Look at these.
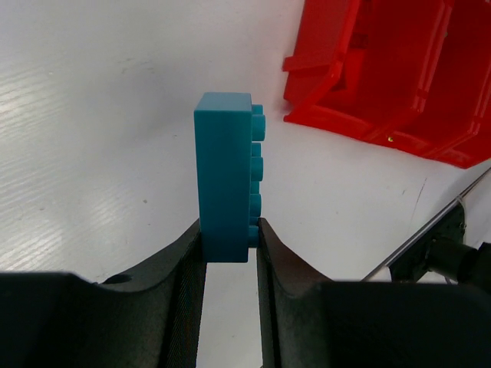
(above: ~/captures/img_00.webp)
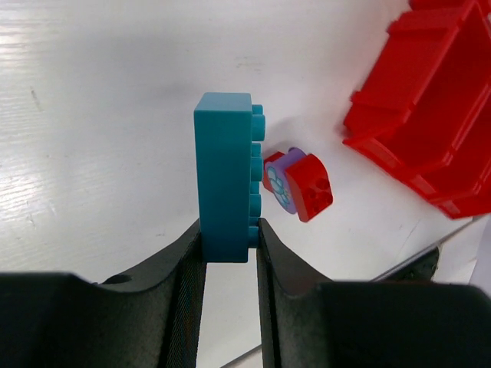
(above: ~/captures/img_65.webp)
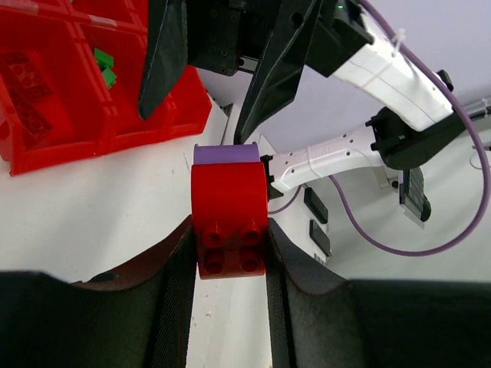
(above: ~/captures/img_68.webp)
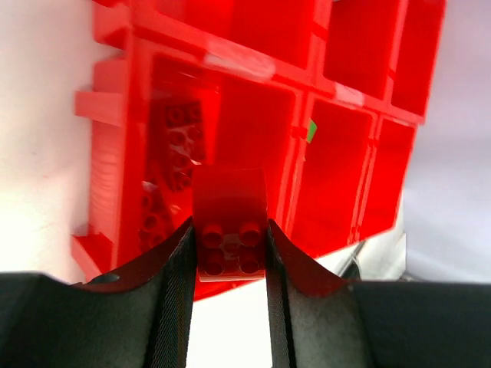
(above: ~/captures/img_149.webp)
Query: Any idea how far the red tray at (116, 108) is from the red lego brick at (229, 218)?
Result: roughly 7 centimeters
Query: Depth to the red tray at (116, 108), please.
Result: roughly 13 centimeters
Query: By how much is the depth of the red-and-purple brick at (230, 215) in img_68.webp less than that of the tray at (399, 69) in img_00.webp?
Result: 18 centimeters
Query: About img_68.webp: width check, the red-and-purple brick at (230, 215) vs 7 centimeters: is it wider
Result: nope
